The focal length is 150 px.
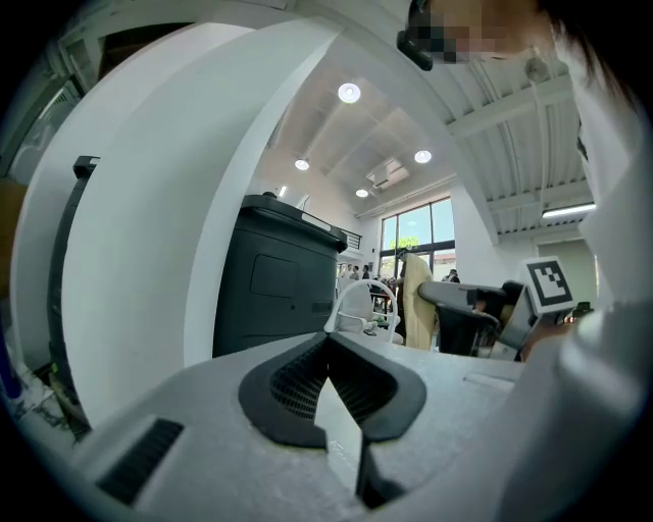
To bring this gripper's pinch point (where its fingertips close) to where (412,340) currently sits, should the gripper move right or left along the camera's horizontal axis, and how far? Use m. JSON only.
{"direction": "right", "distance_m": 0.098}

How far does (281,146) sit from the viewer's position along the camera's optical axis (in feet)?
15.898

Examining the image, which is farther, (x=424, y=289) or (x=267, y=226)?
(x=267, y=226)

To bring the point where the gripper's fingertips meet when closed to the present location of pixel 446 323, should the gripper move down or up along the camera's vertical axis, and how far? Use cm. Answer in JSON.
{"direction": "down", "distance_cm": 3.2}

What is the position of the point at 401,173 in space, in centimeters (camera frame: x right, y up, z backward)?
(273.5, 301.8, -488.0)

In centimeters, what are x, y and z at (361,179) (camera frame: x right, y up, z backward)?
(144.9, 314.2, -582.9)

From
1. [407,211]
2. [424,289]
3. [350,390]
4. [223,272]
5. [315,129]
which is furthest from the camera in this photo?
[407,211]

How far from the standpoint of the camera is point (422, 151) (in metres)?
3.671

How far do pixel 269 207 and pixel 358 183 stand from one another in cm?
653.8

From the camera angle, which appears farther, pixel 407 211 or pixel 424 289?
pixel 407 211

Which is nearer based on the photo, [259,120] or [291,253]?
[259,120]

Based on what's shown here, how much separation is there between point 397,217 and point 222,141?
277.36 inches

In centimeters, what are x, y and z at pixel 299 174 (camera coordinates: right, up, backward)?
(-103.9, 318.6, -552.6)

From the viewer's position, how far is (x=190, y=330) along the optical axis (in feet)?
0.459

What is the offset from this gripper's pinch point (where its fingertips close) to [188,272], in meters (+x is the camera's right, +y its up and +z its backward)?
(-0.157, 0.036, -0.023)

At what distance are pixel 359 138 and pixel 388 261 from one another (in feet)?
15.781

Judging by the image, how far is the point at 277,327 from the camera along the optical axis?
0.469m

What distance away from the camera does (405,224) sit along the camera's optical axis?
5.892 meters

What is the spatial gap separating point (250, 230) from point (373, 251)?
677.8 centimetres

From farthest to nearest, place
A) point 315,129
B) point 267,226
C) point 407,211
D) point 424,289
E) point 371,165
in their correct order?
point 407,211, point 371,165, point 315,129, point 267,226, point 424,289

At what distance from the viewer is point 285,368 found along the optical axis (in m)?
0.060

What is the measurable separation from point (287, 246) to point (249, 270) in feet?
0.491

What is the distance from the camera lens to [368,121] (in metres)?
3.493

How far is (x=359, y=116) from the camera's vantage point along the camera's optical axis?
3.398 meters

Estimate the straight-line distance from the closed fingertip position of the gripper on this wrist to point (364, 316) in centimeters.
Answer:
142.6

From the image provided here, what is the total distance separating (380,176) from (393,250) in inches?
118.51

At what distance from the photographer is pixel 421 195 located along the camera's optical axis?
4897 millimetres
